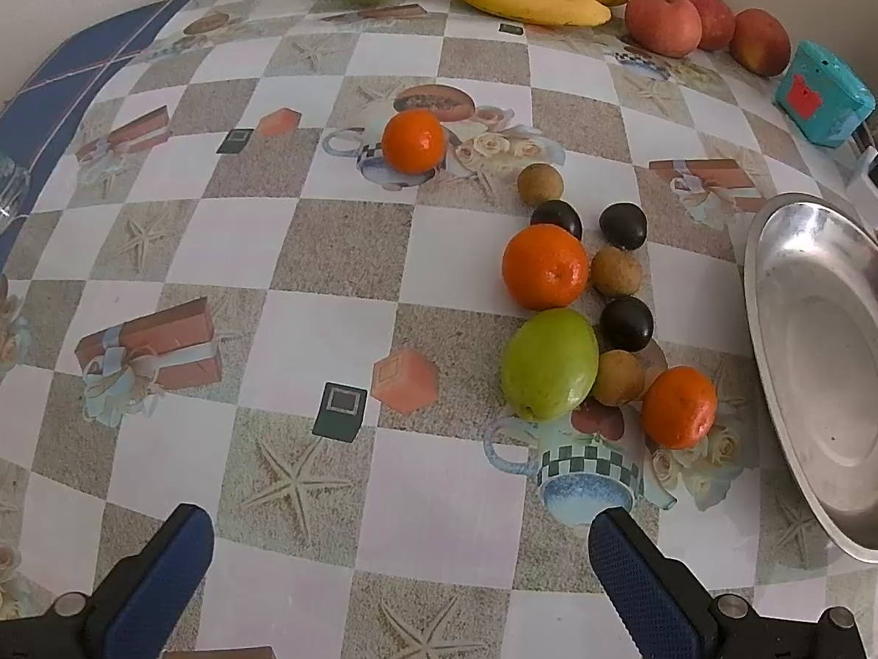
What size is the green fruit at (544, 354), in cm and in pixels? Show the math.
Real size ≈ 3.9 cm
Endpoints: (528, 321), (571, 409)
Size in the image = √((571 - 528)² + (409 - 321)²) = 98 px
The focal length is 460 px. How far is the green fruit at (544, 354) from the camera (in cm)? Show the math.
Distance from the camera = focal length × real size / size in the image = 460 × 3.9 / 98 = 18.3 cm
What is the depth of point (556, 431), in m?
0.191
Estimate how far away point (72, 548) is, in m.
0.184
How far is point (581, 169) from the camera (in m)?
0.239
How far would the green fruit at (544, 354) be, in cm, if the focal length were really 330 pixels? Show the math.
Distance from the camera = focal length × real size / size in the image = 330 × 3.9 / 98 = 13.1 cm
